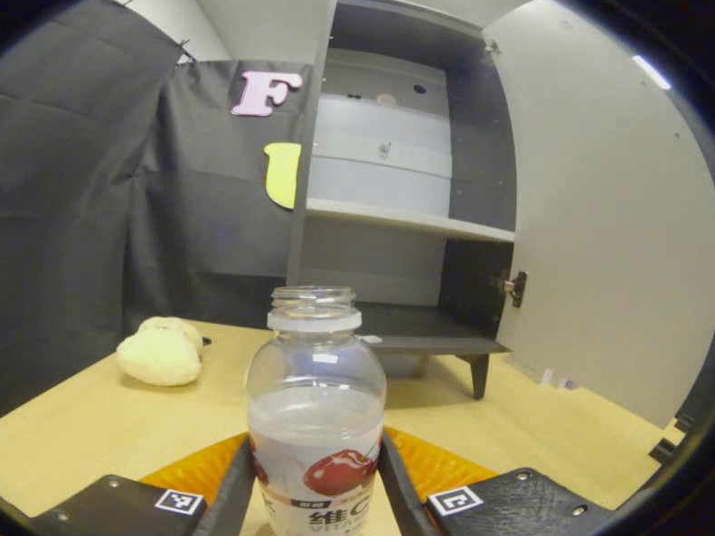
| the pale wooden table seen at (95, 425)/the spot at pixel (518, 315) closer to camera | The pale wooden table seen at (95, 425) |
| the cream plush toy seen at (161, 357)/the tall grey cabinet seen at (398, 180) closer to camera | The cream plush toy |
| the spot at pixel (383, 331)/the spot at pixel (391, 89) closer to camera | The spot at pixel (383, 331) |
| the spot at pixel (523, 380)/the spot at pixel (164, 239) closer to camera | The spot at pixel (523, 380) |
